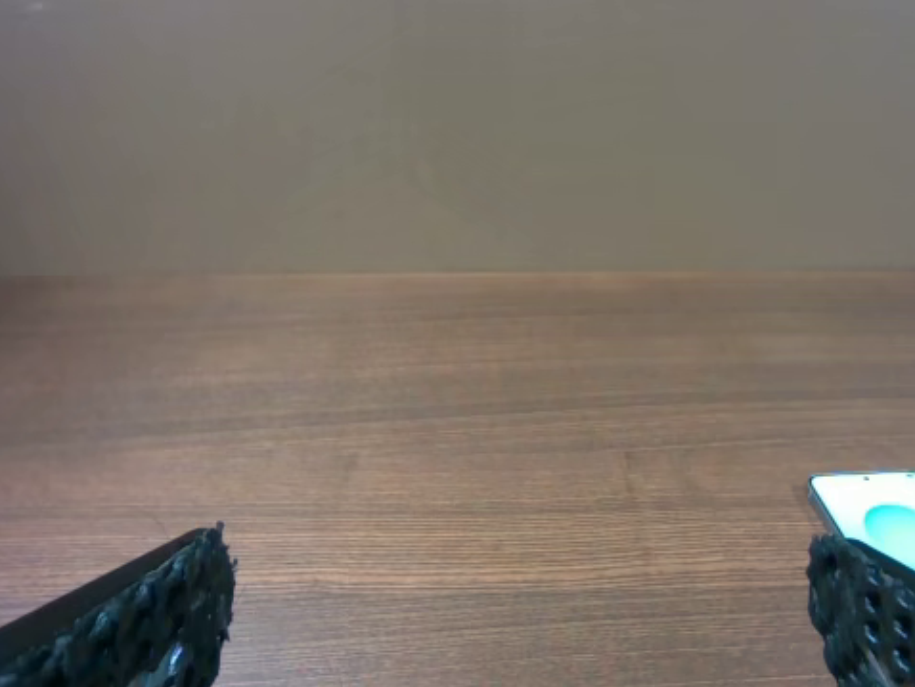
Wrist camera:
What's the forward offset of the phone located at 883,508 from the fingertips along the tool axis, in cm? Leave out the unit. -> 19.4
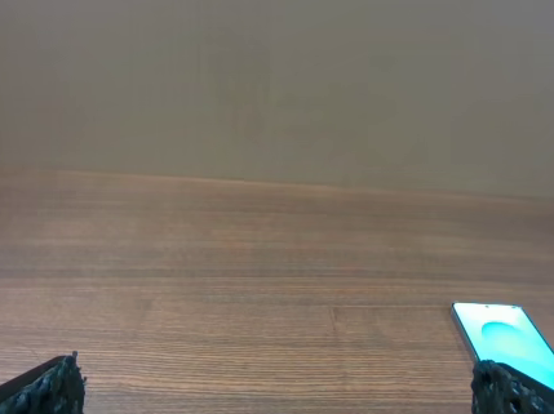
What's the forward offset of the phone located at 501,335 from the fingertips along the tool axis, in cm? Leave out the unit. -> 21.8
